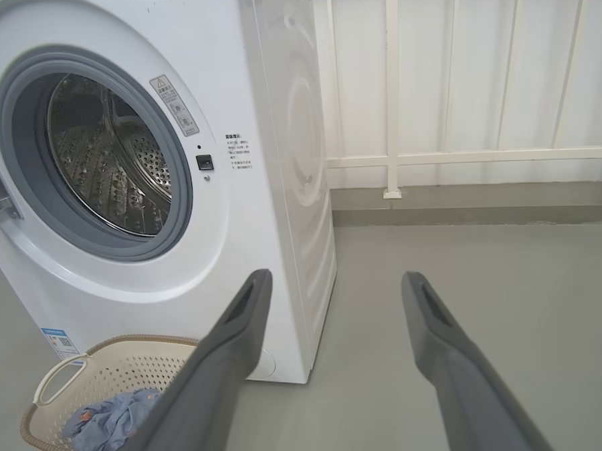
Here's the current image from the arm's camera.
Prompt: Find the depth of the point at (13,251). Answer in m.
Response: 0.618 meters

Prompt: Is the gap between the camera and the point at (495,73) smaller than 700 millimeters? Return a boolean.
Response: false

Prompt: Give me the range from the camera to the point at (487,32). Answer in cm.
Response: 99.5 centimeters

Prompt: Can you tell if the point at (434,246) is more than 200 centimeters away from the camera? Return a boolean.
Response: false

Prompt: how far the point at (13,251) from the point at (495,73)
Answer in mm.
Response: 1351 millimeters

